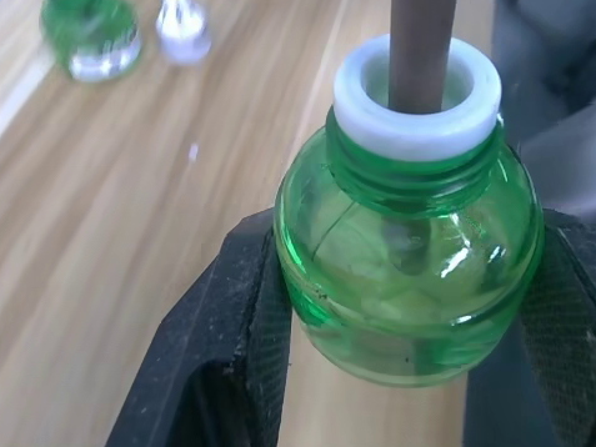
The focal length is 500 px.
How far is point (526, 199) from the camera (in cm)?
7.4
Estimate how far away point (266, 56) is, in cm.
29.0
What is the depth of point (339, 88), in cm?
6.6
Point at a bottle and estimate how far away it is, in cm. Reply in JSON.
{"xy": [409, 226], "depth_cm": 6.7}
